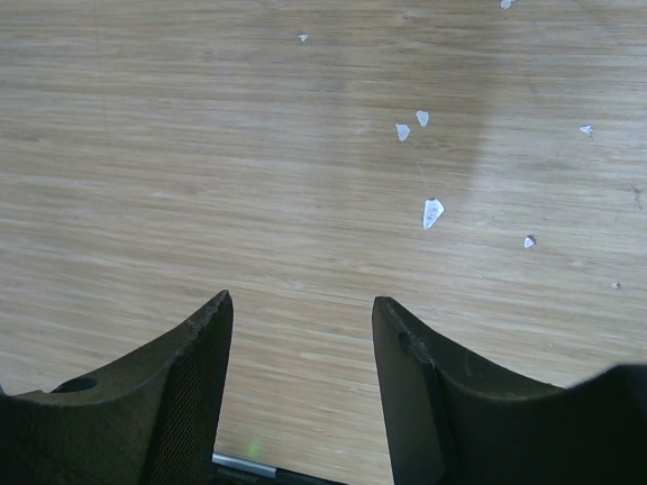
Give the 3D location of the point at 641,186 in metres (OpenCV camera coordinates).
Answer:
(0.133, -0.023, 0.185)

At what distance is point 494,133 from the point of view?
191 millimetres

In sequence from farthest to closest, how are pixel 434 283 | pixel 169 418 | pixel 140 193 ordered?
pixel 140 193 → pixel 434 283 → pixel 169 418

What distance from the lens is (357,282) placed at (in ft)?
0.790

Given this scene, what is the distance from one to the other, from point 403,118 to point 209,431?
0.490 feet

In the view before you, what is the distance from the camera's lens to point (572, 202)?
0.640 feet

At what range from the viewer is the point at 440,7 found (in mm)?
175

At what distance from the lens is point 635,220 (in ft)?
0.629

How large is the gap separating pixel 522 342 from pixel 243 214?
164 millimetres

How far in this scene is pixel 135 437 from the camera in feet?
0.206

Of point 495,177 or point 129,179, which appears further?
point 129,179

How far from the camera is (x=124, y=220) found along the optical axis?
0.262m

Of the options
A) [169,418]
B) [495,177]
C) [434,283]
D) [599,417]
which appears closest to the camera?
[599,417]

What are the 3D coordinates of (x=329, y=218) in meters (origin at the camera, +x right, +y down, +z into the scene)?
(0.003, -0.012, 0.228)

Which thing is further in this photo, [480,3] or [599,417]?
[480,3]

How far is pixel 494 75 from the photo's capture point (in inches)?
7.12

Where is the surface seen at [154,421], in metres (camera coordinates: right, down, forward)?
(-0.028, 0.029, 0.071)

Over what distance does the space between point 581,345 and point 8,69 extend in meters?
0.336

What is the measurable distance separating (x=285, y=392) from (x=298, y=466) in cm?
7.5

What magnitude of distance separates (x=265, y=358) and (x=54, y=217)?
0.162 m

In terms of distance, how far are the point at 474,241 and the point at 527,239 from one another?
0.024m

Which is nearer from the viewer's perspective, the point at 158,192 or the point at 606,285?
the point at 606,285

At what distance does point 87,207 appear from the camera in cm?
26.4
